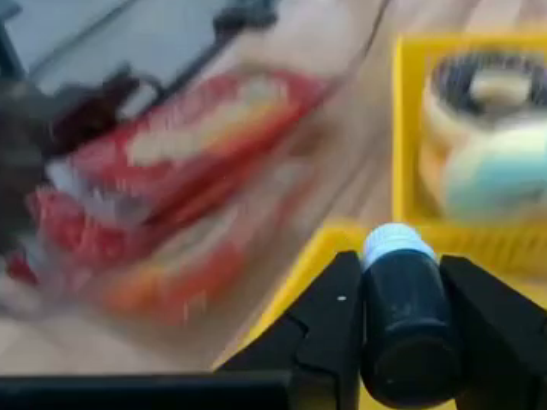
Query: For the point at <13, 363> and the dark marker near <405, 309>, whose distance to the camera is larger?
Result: The point at <13, 363> is the more distant one.
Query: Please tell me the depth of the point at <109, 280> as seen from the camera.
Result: I'd say 9.5 in.
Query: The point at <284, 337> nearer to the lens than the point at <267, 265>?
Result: Yes
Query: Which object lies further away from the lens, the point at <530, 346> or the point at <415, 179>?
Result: My answer is the point at <415, 179>.
